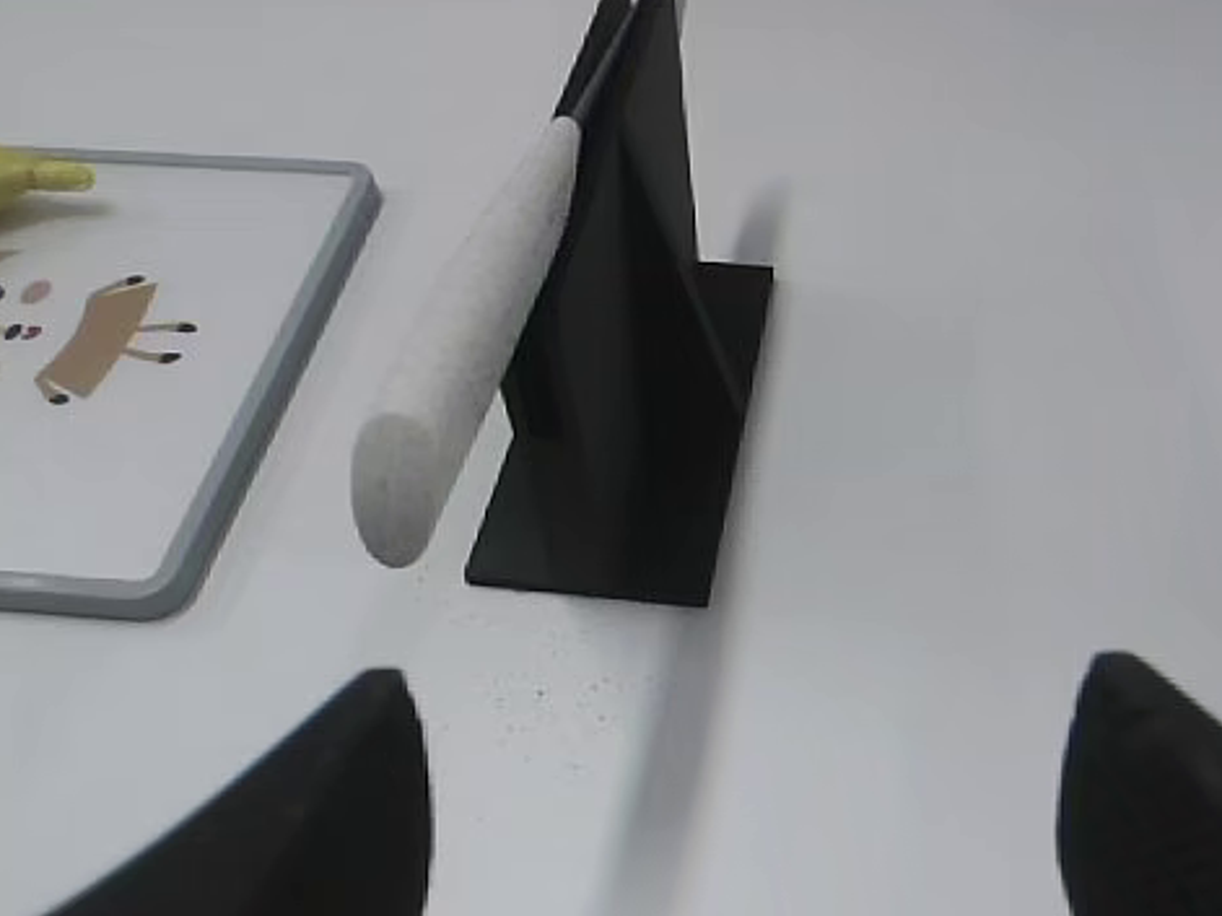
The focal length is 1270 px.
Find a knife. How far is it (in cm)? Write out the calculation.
Pixel: (463, 343)
Opposite edges: (454, 255), (538, 295)
Apparent size = √((538 − 454)² + (295 − 255)²) = 93 px
Actual size ≈ 2.1 cm
Depth = focal length × actual size ÷ apparent size = 1270 × 2.1 ÷ 93 = 28.7 cm
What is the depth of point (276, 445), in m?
0.443
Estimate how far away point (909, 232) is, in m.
0.500
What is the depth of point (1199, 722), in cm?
10.3
